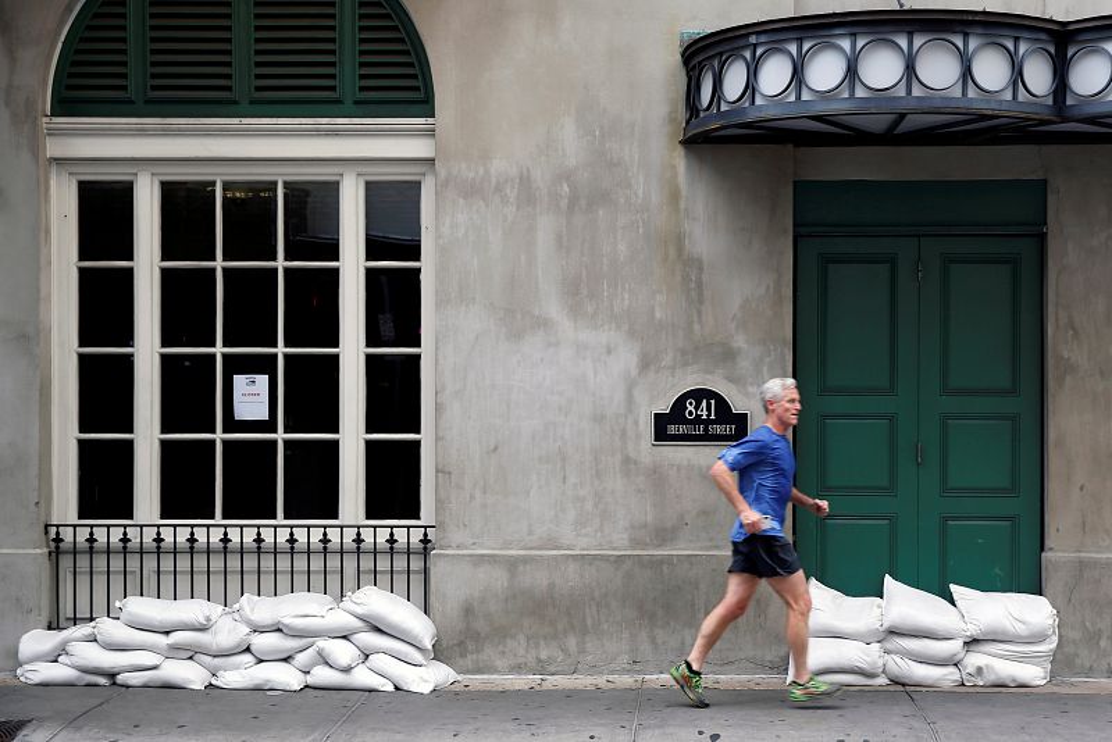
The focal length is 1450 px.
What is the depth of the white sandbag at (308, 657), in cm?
893.0
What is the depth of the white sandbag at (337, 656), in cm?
883.6
